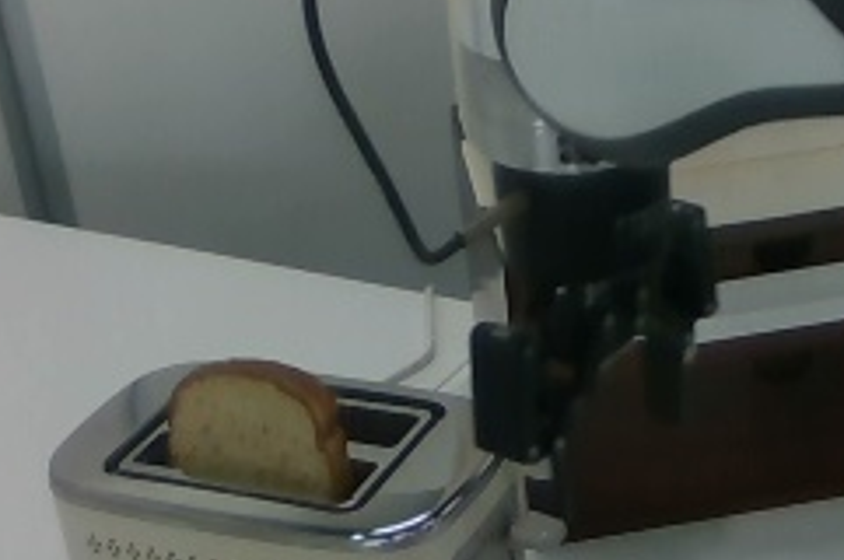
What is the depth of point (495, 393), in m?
0.89
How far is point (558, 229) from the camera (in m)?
0.87
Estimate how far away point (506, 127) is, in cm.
84.7
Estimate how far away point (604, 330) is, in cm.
90.9
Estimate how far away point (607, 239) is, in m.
0.87
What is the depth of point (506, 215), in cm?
88.9
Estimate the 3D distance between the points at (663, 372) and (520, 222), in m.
0.14
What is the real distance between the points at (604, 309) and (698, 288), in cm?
8.1
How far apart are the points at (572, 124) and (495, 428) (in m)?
0.22
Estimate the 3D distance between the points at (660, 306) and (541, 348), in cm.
5.7
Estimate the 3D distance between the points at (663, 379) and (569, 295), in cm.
11.4
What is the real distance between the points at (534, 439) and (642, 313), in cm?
8.4
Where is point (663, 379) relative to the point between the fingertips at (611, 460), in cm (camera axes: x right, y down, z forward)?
2.5, -3.8, 1.5
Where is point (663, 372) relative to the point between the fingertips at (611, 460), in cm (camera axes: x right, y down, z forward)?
2.5, -4.1, 1.2
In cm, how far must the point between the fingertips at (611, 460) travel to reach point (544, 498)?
5.7
